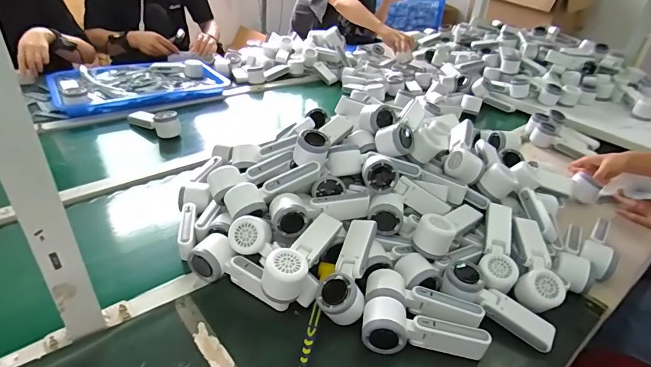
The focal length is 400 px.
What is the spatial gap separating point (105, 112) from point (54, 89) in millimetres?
217

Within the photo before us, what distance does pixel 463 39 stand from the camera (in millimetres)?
1684

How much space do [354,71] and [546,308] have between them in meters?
1.02

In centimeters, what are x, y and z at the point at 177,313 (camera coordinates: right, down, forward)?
(-20.6, 18.1, 55.4)

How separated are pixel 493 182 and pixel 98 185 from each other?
2.589 feet

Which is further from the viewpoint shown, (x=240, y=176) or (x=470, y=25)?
(x=470, y=25)

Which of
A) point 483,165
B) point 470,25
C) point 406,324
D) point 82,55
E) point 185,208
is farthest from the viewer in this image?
point 470,25

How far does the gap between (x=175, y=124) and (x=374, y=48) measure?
1000 mm

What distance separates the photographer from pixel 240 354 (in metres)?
0.52

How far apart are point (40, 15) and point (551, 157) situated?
5.548 feet

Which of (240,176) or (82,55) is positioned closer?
(240,176)

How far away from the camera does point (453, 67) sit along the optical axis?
1.45m

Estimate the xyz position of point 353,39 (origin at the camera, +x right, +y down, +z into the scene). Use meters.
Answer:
(0.145, -0.737, 2.040)

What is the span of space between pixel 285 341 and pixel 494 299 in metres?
0.31

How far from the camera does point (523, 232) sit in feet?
2.17

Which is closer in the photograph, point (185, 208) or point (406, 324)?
point (406, 324)

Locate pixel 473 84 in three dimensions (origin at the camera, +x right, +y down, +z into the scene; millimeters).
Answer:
(501, -333, 1345)

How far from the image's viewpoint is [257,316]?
57.4 centimetres

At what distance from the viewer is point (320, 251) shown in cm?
57.9

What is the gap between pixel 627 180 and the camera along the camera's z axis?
0.92 metres

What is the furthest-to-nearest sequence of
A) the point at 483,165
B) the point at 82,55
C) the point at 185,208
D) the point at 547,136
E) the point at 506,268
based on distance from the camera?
the point at 82,55
the point at 547,136
the point at 483,165
the point at 185,208
the point at 506,268

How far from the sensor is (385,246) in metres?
0.65

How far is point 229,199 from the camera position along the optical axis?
2.121 feet
